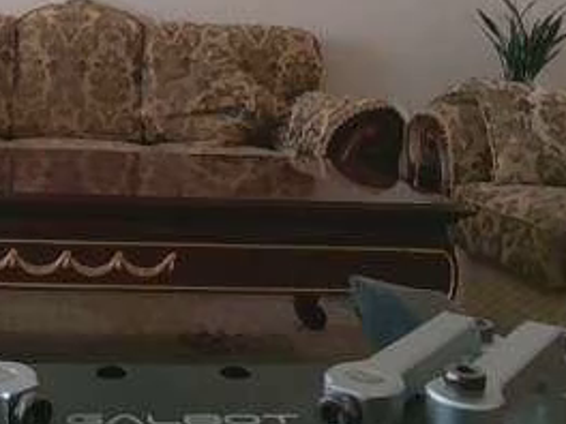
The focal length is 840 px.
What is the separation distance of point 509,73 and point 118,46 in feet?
5.584

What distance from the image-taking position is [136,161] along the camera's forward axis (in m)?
2.262

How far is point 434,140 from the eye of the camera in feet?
9.433

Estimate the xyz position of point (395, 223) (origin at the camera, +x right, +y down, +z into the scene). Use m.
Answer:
(0.228, 0.020, 1.869)

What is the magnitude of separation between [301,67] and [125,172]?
5.473 feet

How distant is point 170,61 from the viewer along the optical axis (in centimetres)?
341.2

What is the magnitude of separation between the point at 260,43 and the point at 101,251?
197.7 cm

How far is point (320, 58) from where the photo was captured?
11.848 feet

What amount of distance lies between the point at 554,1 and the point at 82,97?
2270 mm

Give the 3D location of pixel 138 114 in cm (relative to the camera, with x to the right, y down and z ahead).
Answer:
(-58.7, -39.5, 339.0)

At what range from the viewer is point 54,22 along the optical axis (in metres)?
3.337

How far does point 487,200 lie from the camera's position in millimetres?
2513

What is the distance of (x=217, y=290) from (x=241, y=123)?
1.604m

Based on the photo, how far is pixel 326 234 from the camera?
6.045 ft

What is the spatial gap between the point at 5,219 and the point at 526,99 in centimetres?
171.9

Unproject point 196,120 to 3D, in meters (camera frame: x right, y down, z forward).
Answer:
(-0.341, -0.357, 3.300)

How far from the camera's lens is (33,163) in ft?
6.738

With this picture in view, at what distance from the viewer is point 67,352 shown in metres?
2.221
